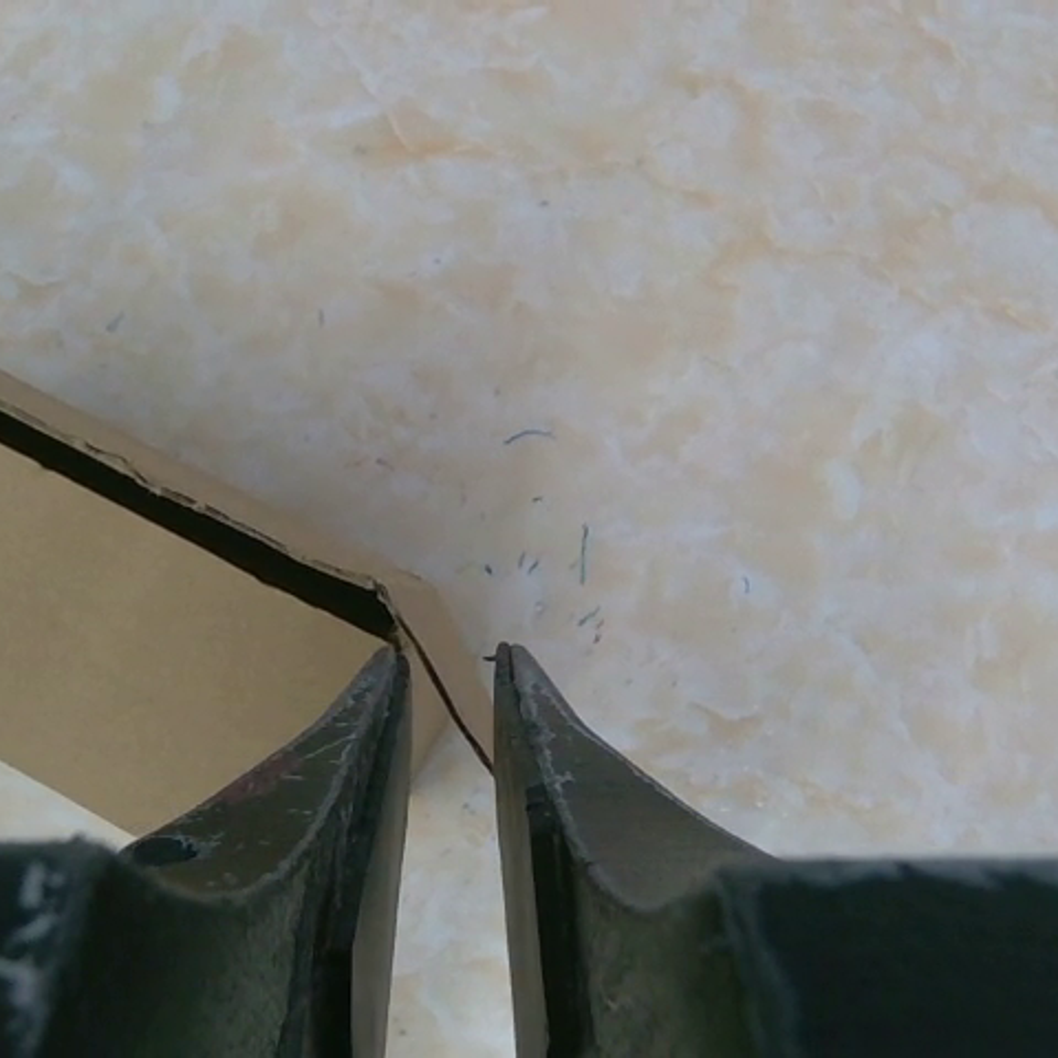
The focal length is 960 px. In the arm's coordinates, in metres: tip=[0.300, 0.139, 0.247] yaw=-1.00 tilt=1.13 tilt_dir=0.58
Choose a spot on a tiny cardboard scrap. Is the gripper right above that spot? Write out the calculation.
Tiny cardboard scrap: pixel (25, 574)
Going straight down, the gripper lands at: (473, 741)
Gap right in the picture: about -0.093 m
Gap up in the picture: about 0.025 m
Picture right, in the arm's axes = (cos(yaw), sin(yaw)) = (cos(-1.00), sin(-1.00)) = (0.540, -0.841)
Picture up, in the arm's axes = (-sin(yaw), cos(yaw)) = (0.841, 0.540)
Move = gap right * picture right + gap up * picture up = -0.093 * (0.540, -0.841) + 0.025 * (0.841, 0.540) = (-0.029, 0.092) m
New position = tip + move = (0.300, 0.139) + (-0.029, 0.092) = (0.271, 0.231) m
Distance to move = sqrt((-0.029)^2 + 0.092^2) = 0.096 m
Lined up (within 0.02 m)? 0.096 >= 0.02, so no
